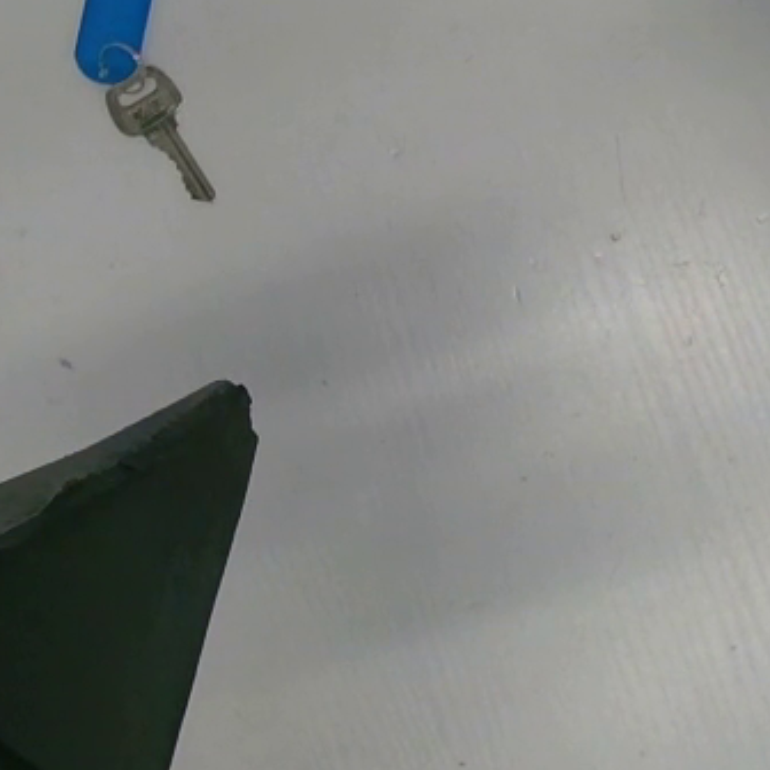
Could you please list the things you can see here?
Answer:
I can see a metal key, a blue tag attached to it, and a dark gripper finger over a pale grey surface.
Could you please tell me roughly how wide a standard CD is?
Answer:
About 12 cm across.
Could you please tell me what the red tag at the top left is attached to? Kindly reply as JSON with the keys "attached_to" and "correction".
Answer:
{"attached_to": "a metal key", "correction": "The tag is blue, not red."}
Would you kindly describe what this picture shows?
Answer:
A silver-coloured key on a blue tag lies near the top left of a pale, lightly marked surface, with a dark, pointed gripper finger reaching in from the lower left.
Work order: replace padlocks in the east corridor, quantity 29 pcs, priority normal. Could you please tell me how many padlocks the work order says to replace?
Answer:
The work order says to replace 29 padlocks.
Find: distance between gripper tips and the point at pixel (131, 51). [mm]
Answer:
232
